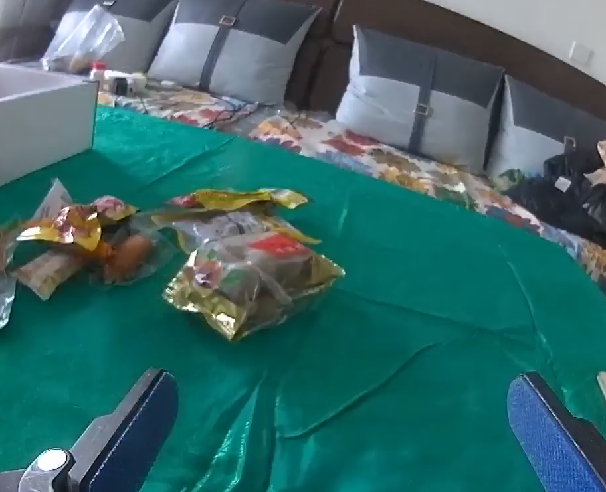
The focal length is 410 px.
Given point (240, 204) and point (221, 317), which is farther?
point (240, 204)

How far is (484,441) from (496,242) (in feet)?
1.386

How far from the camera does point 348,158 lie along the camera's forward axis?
1.053 metres

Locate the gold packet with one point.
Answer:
(255,283)

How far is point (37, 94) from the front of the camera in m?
0.386

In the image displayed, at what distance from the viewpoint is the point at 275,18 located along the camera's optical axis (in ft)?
4.401

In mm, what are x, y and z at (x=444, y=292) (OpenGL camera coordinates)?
(150, -49, -419)

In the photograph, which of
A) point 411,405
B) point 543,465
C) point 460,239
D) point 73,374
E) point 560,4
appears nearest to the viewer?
point 543,465

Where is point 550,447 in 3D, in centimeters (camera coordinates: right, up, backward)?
(5.8, -4.8, -7.6)

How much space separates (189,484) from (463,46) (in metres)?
1.612

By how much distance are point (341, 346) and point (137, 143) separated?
46.8 cm

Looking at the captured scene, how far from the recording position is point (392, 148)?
134.8cm

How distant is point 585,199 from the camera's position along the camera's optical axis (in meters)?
1.124

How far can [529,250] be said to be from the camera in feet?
2.027

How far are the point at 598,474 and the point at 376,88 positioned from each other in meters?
1.422

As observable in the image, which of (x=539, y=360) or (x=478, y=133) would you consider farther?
(x=478, y=133)

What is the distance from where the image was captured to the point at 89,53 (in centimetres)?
132.0

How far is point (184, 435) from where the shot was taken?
207 mm
